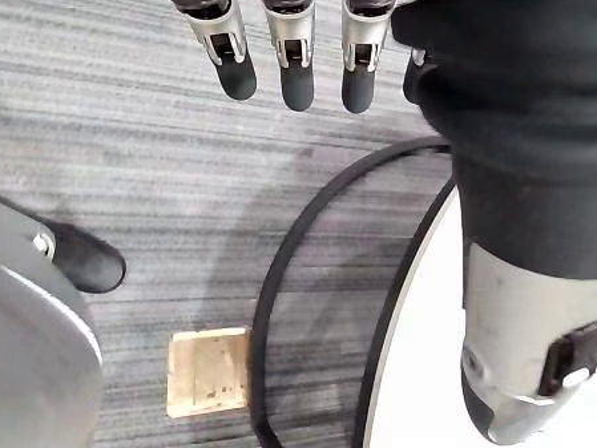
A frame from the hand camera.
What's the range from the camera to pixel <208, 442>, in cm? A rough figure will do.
Somewhere near 59 cm.
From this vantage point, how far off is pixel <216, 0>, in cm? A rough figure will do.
About 12 cm from the camera.
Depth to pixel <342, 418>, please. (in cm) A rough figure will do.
63 cm or so.
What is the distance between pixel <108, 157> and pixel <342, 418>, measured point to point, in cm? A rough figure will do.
They're about 51 cm apart.
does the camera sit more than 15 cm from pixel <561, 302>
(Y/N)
N.
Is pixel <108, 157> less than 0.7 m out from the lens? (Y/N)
Y.
